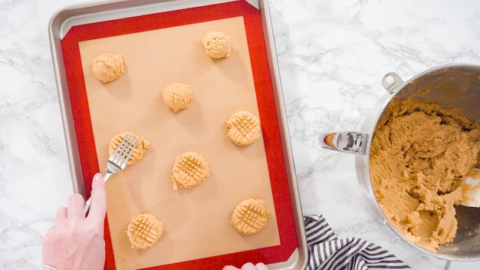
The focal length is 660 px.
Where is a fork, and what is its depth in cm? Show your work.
Location: (117, 160)
Opposite edges: (83, 211), (133, 136)
Span in pixels = sqrt((133 - 83)^2 + (211 - 136)^2) = 90 px
Physical span ≈ 13.3 cm
Depth = focal length * physical span / span in pixels = 660 * 13.3 / 90 = 97.5 cm
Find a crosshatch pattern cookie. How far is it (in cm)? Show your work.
Location: (250, 216)
Opposite edges: (233, 227), (265, 207)
Span in pixels = sqrt((265 - 233)^2 + (227 - 207)^2) = 38 px
Physical span ≈ 5.6 cm
Depth = focal length * physical span / span in pixels = 660 * 5.6 / 38 = 97.3 cm
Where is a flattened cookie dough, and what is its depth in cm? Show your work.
Location: (136, 151)
Opposite edges: (110, 142), (146, 151)
Span in pixels = sqrt((146 - 110)^2 + (151 - 142)^2) = 37 px
Physical span ≈ 5.5 cm
Depth = focal length * physical span / span in pixels = 660 * 5.5 / 37 = 98.1 cm
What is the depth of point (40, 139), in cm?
103.4
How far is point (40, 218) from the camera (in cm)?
103.5
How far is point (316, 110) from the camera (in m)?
1.041
